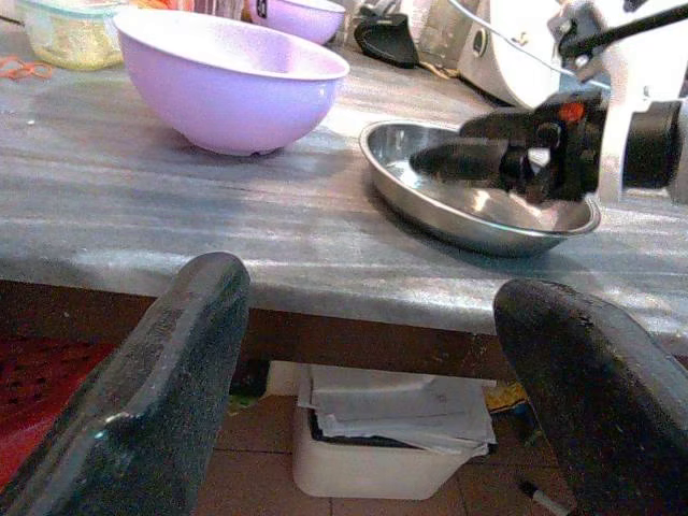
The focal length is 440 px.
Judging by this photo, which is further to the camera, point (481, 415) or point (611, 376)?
point (481, 415)

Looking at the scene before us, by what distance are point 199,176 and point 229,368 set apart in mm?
191

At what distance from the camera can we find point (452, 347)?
234mm

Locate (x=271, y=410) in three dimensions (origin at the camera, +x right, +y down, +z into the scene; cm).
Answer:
(-17.4, 34.3, 97.5)

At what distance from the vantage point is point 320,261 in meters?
0.215

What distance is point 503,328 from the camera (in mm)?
102

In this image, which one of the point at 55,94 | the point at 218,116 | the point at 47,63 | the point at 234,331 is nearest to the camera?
the point at 234,331

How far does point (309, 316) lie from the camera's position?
211 millimetres

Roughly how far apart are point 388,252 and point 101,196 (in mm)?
149

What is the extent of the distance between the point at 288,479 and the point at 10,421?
0.598 meters

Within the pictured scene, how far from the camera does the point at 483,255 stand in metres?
0.255

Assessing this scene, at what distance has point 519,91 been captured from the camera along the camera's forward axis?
1.864 feet

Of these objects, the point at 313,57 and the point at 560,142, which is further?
the point at 313,57

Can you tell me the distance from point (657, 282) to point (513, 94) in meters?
0.372

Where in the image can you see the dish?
(472, 215)

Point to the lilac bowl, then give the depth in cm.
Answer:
(226,82), 23.1 cm

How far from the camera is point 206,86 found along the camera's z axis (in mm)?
234

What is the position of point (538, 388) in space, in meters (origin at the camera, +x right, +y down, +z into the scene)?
(0.037, 0.026, 0.086)

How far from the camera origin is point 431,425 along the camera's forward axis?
72.6 cm
